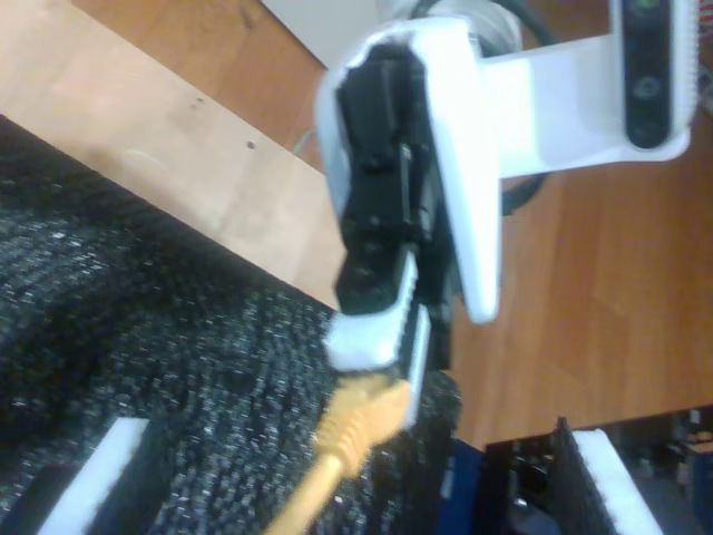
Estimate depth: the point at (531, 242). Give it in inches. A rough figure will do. 80
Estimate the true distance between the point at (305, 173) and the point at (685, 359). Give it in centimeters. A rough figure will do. 203
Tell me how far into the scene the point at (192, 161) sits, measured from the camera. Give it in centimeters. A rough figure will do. 64
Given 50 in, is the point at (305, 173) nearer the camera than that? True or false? True
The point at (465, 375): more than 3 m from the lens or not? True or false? False
